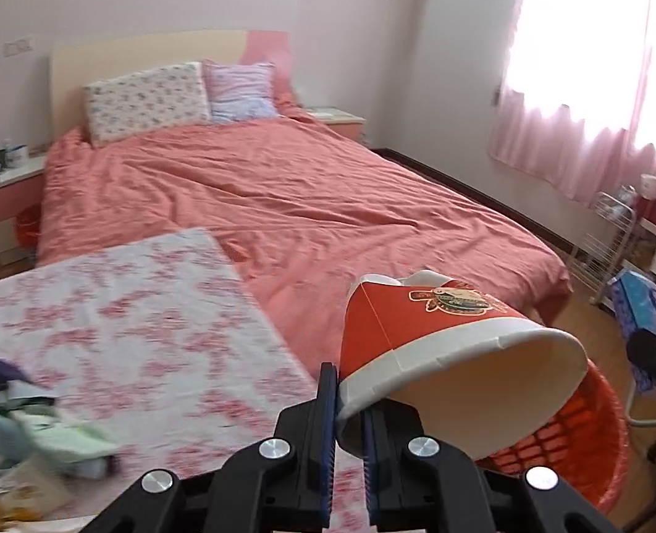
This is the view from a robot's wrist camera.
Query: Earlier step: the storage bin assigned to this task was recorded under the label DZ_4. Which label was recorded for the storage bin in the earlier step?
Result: DZ_4
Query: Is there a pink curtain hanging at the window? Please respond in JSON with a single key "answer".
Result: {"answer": "yes"}
Query: How much more distant from the viewpoint is the spot at pixel (x=508, y=208) than the spot at pixel (x=589, y=444)? Report lengths in feet.
Result: 7.2 feet
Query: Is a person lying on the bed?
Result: No, nobody is lying on the bed.
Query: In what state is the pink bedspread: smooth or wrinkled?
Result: Wrinkled
Query: Is the spot at (x=134, y=309) in front of the red paper cup at (x=444, y=352), as seen from the camera? Answer yes or no.
Result: No
Query: Estimate the true distance between the spot at pixel (x=197, y=149) and the spot at pixel (x=508, y=208). Report lengths in feet.
Result: 6.8 feet
